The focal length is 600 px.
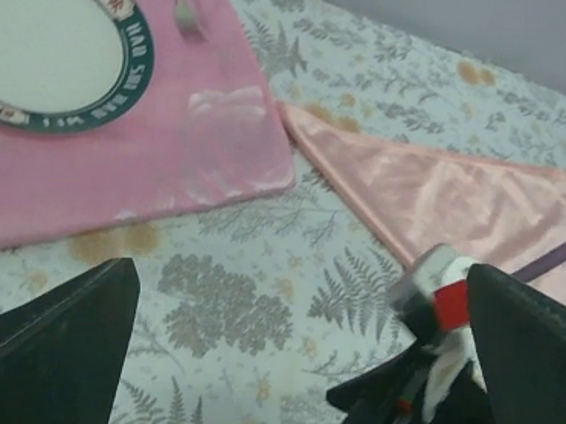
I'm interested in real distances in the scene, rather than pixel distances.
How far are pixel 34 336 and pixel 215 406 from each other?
1.384 ft

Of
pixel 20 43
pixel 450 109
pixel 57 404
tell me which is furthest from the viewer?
pixel 450 109

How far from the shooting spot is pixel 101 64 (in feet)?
1.810

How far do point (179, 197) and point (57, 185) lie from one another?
4.00 inches

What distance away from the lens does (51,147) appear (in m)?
0.500

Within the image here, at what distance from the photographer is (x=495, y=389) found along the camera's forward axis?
0.128 meters

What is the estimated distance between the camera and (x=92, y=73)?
54.3 cm

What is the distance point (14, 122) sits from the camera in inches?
19.06

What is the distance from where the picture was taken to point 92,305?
123mm

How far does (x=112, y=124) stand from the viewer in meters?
0.535

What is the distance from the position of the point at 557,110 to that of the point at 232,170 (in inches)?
23.36

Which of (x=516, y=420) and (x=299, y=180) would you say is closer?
(x=516, y=420)

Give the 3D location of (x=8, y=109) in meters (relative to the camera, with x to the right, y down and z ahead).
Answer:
(-0.223, -0.084, 0.492)

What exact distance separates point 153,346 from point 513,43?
0.668m

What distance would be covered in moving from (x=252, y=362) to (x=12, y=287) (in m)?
0.204

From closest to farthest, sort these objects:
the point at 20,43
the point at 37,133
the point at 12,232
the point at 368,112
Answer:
the point at 12,232 < the point at 37,133 < the point at 20,43 < the point at 368,112

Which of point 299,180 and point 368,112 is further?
point 368,112

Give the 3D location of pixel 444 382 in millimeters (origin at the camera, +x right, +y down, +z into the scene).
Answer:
(80, 84, 294)

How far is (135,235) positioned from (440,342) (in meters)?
0.311

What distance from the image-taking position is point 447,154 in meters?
0.742

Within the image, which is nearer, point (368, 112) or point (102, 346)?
point (102, 346)

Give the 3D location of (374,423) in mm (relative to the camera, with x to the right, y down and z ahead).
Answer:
(49, 112, 315)

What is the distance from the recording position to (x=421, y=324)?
286 mm
